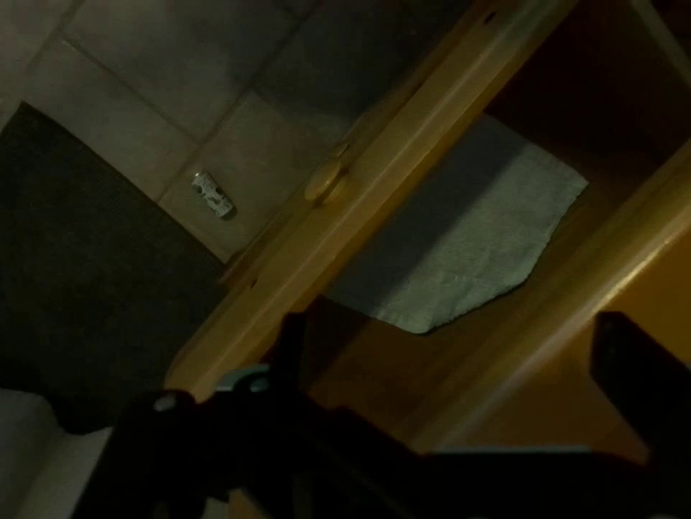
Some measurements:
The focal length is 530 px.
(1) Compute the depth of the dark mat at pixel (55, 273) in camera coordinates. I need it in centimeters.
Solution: approx. 113.4 cm
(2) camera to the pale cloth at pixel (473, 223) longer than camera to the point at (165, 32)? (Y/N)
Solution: N
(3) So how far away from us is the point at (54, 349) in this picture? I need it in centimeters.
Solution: approx. 119.1 cm
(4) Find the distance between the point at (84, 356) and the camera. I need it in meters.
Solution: approx. 1.207 m
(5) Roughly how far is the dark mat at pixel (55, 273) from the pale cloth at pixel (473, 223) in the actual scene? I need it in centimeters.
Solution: approx. 95.8 cm
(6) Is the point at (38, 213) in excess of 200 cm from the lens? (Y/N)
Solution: N
